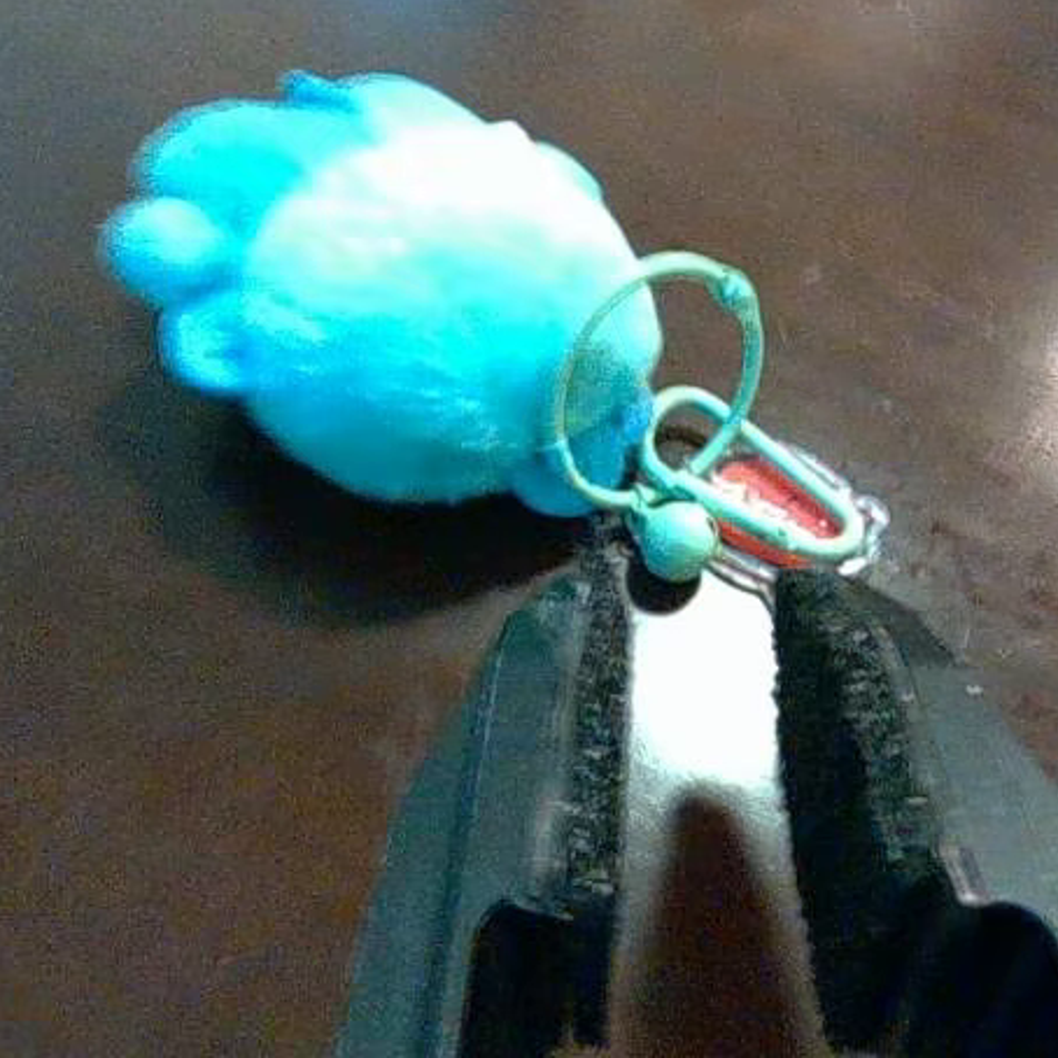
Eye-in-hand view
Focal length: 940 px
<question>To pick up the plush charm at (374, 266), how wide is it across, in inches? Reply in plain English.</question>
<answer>The plush charm at (374, 266) measures 2.4 inches across.</answer>
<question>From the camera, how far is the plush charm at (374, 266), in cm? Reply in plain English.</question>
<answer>In this image, the depth of the plush charm at (374, 266) is roughly 11.5 centimetres.</answer>
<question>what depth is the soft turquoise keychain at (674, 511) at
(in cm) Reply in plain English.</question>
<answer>The soft turquoise keychain at (674, 511) has a depth from the camera of 13.7 centimetres.</answer>
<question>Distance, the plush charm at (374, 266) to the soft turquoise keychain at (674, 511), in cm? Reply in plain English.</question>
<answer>The vector from the plush charm at (374, 266) to the soft turquoise keychain at (674, 511) has a length of 5.3 centimetres.</answer>
